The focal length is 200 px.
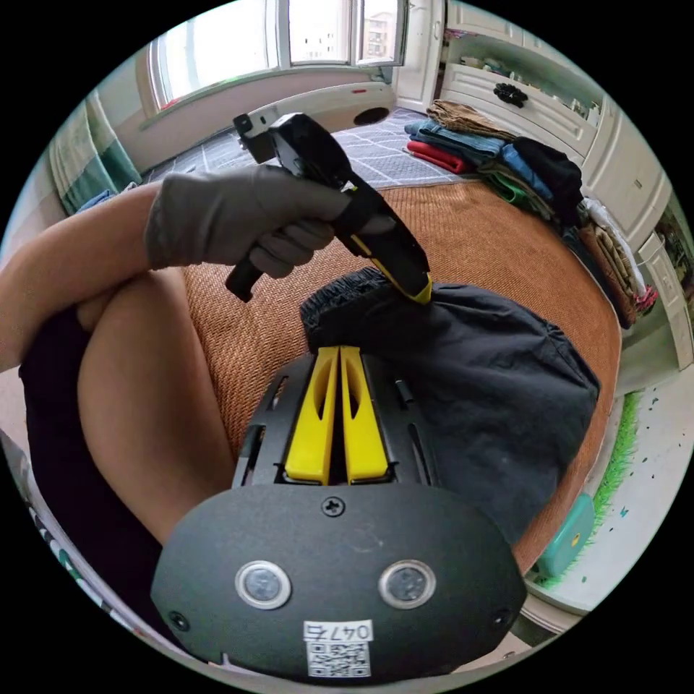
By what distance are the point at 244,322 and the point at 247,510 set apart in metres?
0.225

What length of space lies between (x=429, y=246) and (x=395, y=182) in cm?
25.2

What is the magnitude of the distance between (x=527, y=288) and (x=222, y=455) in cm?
52.5

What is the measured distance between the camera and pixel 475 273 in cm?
28.3

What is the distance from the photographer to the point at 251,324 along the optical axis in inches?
8.86

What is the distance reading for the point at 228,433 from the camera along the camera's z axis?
0.181 meters

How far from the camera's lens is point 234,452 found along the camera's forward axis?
175mm

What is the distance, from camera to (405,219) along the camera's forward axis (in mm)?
324

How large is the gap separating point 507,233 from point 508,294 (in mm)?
223

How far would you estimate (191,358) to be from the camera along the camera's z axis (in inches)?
6.63

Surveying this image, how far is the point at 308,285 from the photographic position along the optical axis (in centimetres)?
25.4

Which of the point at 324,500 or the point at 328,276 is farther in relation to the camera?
the point at 328,276

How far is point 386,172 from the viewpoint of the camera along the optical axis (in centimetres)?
41.0

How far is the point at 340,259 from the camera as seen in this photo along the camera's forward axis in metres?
0.273

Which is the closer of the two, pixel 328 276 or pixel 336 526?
pixel 336 526

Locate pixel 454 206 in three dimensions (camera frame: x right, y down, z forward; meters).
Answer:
(0.243, -0.332, 0.362)

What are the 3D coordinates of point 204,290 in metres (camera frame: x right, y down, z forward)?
(-0.204, -0.082, 0.234)

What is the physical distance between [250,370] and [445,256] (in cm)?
33.2

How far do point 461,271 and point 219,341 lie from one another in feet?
1.189

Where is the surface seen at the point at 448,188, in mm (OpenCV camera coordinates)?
(265, -431, 399)
